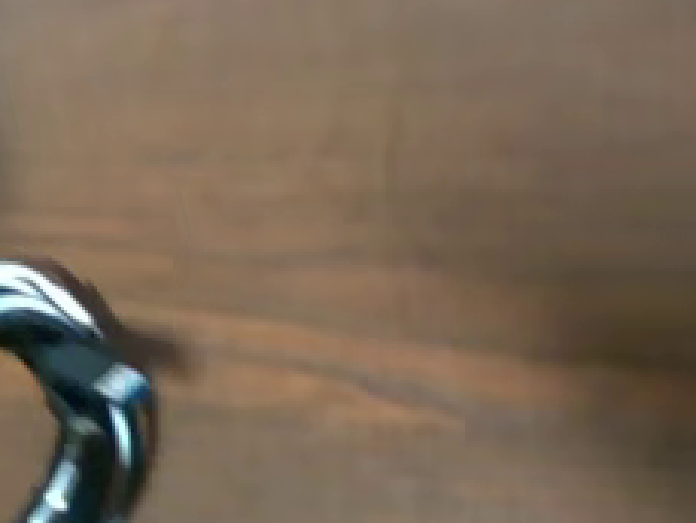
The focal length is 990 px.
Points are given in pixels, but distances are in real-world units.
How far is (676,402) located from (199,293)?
0.148m

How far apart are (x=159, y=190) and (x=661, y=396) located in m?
0.178

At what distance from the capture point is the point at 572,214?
12.44 inches

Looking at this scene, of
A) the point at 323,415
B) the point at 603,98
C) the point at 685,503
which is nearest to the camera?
the point at 685,503

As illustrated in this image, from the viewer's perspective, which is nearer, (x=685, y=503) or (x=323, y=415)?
(x=685, y=503)

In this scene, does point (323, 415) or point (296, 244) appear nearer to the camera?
point (323, 415)

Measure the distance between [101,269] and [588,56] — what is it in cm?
17.7

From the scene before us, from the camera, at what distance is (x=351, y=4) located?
36.9 centimetres

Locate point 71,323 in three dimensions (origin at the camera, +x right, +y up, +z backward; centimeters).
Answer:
(-9.2, -2.1, -31.7)

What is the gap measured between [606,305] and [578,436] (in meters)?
0.040

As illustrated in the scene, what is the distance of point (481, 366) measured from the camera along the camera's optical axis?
301mm

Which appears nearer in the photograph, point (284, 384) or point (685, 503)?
point (685, 503)

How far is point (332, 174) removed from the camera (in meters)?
0.341

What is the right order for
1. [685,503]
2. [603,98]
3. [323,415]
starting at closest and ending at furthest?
[685,503] < [323,415] < [603,98]

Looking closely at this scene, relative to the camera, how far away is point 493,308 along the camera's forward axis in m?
0.308

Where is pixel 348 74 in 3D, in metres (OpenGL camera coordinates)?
(-0.002, 0.066, -0.356)

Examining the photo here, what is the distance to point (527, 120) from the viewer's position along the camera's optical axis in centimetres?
33.4

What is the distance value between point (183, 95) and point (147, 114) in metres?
0.015

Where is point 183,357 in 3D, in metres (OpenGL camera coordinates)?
(-0.055, -0.032, -0.322)

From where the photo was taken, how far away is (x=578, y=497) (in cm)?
28.0

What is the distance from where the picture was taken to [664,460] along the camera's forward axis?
280 millimetres

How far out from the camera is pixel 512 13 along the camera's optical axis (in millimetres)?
353
